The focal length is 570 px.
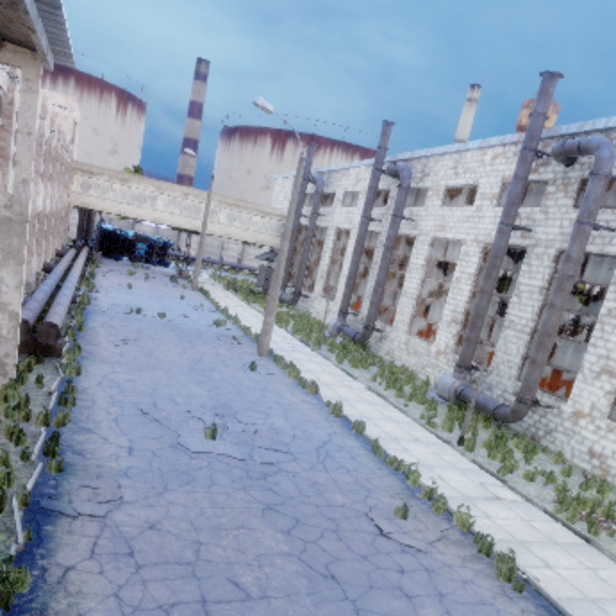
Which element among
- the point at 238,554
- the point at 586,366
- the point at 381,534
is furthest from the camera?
the point at 586,366

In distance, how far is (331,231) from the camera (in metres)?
44.4

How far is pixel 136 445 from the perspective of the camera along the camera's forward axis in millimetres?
12586

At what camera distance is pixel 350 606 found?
8235 mm

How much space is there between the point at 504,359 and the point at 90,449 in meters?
17.6

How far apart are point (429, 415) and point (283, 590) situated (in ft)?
44.8

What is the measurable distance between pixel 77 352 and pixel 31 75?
8833mm

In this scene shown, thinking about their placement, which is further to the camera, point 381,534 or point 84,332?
point 84,332

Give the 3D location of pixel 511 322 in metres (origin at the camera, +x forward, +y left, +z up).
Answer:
(24.04, -8.20, -0.80)

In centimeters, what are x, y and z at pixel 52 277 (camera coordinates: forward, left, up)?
(2732, 1232, 129)

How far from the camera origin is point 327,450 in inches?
596

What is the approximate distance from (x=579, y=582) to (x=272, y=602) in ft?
21.5

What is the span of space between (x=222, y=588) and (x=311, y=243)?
38821mm

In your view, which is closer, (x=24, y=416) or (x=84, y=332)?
(x=24, y=416)

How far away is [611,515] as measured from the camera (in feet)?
48.1

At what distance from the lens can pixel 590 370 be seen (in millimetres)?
19909

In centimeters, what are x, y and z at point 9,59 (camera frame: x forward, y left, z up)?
(1332, 664, 535)

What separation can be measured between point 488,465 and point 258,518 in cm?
929

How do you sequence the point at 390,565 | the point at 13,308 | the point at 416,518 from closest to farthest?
the point at 390,565 < the point at 416,518 < the point at 13,308

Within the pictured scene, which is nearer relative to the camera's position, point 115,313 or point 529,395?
point 529,395

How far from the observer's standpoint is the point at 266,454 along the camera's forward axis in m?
13.8

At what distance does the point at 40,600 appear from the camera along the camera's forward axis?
668 centimetres

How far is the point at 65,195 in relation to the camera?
4348 centimetres
